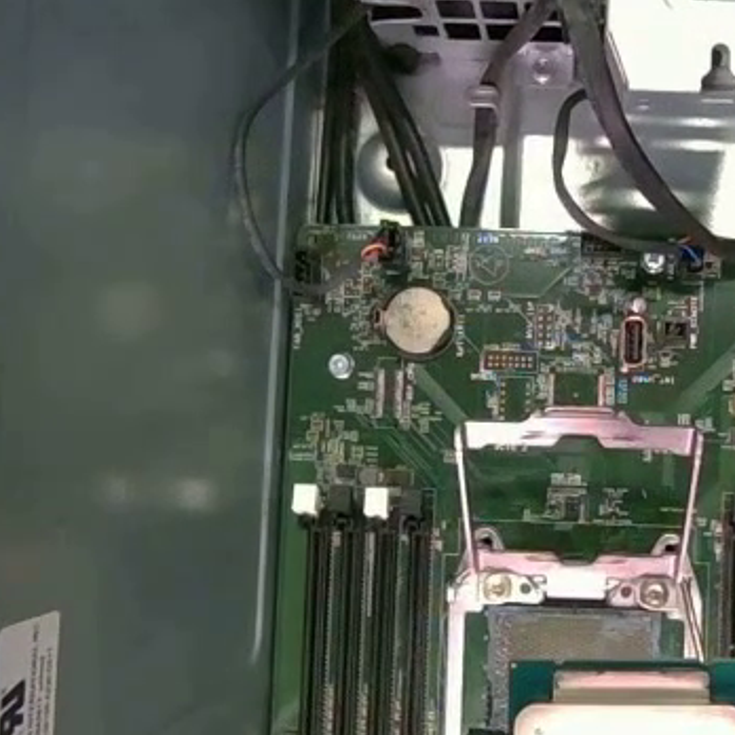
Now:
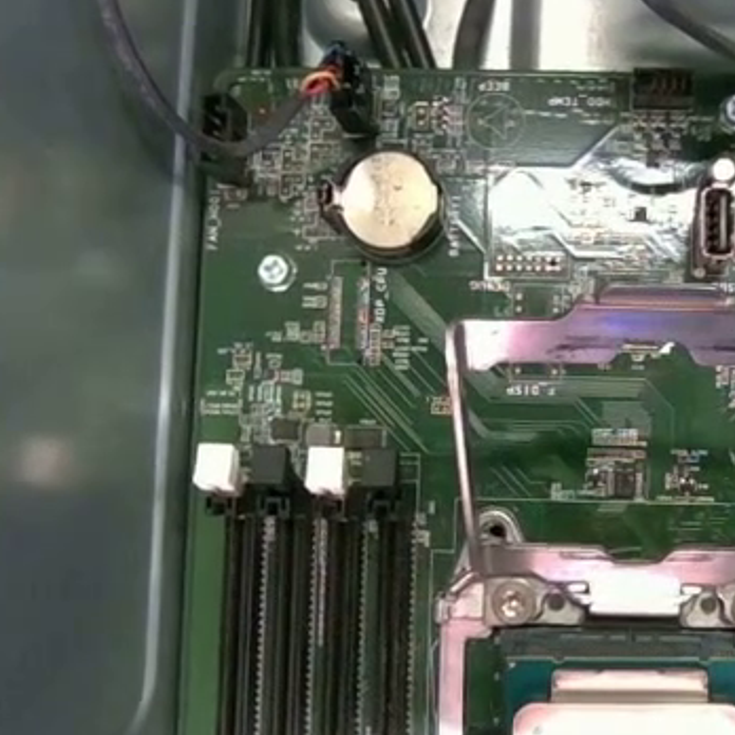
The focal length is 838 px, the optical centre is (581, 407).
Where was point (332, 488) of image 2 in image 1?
[380, 514]
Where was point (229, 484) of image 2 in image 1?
[313, 510]
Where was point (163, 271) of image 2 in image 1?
[268, 367]
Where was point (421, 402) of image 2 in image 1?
[437, 454]
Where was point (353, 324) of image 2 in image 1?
[392, 401]
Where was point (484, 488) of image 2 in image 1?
[479, 513]
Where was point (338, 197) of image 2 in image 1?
[383, 318]
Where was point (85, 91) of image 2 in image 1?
[232, 268]
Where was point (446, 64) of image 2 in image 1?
[456, 214]
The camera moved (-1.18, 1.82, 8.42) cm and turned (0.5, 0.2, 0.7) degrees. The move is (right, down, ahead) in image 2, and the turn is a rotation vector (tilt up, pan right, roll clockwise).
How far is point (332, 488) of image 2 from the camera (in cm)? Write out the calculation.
In image 1: (380, 514)
Lens distortion: small
Corrected for the turn = (380, 514) rotated by (-0.5, -0.2, -0.7) degrees = (378, 524)
Disparity in x = 378 - 332 = 46 px
Pixels from centre = 378 - 581 = -203 px
Depth = (focal length * move right - pixels from centre * move ahead) / disparity = (838 * (-1.18) - (-203) * 8.42) / 46 = (-988.84 - (-1709.26)) / 46 = 720.42 / 46 = 15.7 cm
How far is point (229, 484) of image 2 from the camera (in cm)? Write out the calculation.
In image 1: (313, 510)
Lens distortion: small
Corrected for the turn = (313, 510) rotated by (-0.5, -0.2, -0.7) degrees = (311, 521)
Disparity in x = 311 - 229 = 82 px
Pixels from centre = 311 - 581 = -270 px
Depth = (focal length * move right - pixels from centre * move ahead) / disparity = (838 * (-1.18) - (-270) * 8.42) / 82 = (-988.84 - (-2273.4)) / 82 = 1284.56 / 82 = 15.7 cm
